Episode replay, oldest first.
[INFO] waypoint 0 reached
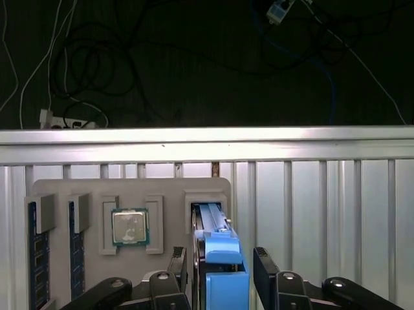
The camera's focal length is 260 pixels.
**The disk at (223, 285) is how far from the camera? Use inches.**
5

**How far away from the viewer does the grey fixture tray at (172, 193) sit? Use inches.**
11

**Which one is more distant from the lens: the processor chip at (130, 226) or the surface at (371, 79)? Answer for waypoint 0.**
surface at (371, 79)

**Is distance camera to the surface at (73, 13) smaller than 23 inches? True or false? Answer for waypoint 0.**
False.

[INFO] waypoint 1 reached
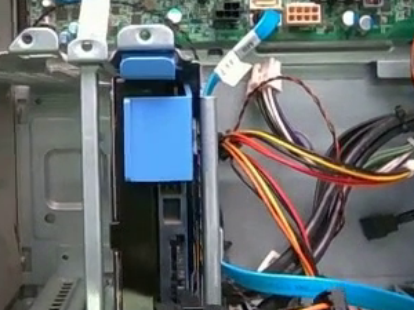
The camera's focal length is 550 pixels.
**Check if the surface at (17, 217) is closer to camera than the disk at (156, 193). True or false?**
False.

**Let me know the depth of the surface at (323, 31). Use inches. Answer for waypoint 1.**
12

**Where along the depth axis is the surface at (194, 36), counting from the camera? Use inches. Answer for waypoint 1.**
12

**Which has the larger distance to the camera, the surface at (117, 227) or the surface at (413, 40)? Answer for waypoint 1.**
surface at (413, 40)

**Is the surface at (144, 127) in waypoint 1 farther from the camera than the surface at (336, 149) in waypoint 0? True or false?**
False.

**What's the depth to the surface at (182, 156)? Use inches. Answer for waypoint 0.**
11

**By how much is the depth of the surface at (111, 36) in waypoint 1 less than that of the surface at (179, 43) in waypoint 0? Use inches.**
31

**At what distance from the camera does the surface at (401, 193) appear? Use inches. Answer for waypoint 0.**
11

